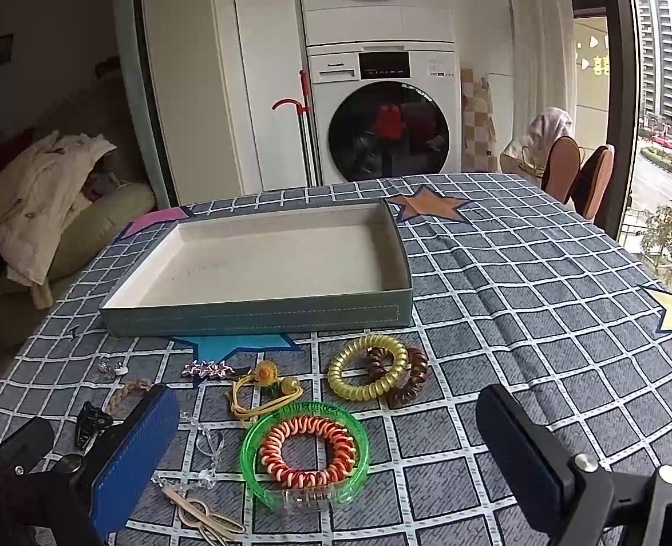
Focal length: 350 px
Could you check if the spot at pixel 73,233 is closer to the camera than 0.4m? Format: JSON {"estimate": false}
Tell me the distance between the camera and the spot at pixel 86,43. [metres] Format: JSON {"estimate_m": 1.425}
Quick one: the spot at pixel 232,414 or the spot at pixel 296,266, which is farther out from the camera? Format: JSON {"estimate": "spot at pixel 296,266"}
What's the 3D distance the spot at pixel 190,477 to the spot at pixel 73,233 in metres? Format: JSON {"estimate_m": 1.068}
What is the depth value of the spot at pixel 258,230 in metres? Format: JSON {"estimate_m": 0.463}
dist the spot at pixel 258,230 to the spot at pixel 296,266 in metres? Format: JSON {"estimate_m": 0.116}
